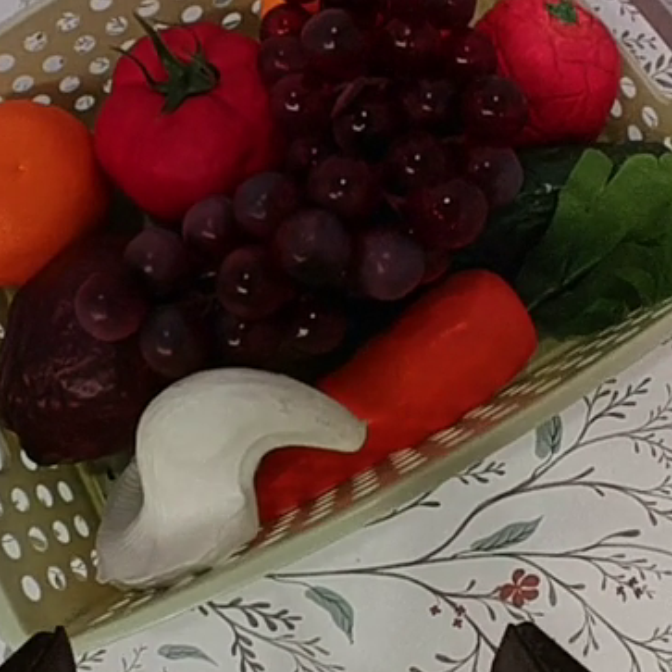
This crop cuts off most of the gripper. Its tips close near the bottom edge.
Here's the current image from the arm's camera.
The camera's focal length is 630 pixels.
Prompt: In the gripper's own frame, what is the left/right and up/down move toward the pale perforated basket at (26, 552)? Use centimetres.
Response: left: 8.1 centimetres / down: 5.4 centimetres

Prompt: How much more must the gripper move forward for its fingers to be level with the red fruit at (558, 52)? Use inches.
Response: approx. 5.7 inches

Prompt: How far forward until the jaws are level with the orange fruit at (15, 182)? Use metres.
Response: approx. 0.146 metres

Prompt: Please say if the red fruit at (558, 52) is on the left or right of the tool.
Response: right

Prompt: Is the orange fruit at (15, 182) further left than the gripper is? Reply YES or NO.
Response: YES

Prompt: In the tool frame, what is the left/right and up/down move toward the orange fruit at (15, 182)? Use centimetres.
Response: left: 9.1 centimetres / up: 5.1 centimetres

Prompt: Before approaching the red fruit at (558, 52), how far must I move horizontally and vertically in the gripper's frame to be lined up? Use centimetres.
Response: right: 9.5 centimetres / up: 9.7 centimetres

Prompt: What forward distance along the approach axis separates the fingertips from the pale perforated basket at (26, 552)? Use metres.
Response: approx. 0.077 metres

